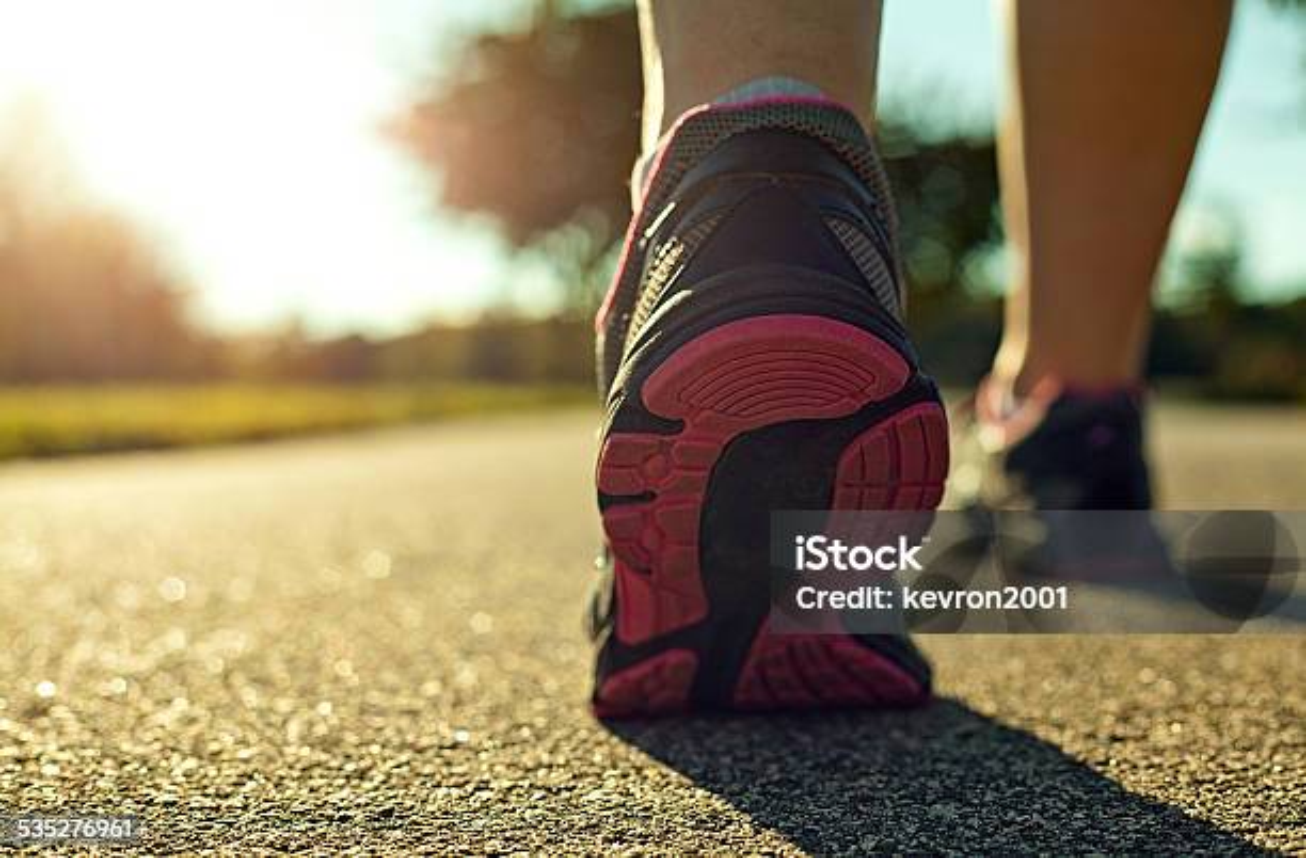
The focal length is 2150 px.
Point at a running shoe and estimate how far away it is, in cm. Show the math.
Location: (752, 410)
Edge pixels: (726, 705), (782, 99)
Apparent size = sqrt((782 - 726)**2 + (705 - 99)**2) = 609 px
Real size ~ 17.5 cm
Distance from the camera = focal length * real size / apparent size = 2150 * 17.5 / 609 = 61.8 cm
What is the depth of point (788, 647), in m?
0.656
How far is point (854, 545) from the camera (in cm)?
63.2
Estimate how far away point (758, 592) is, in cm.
64.0
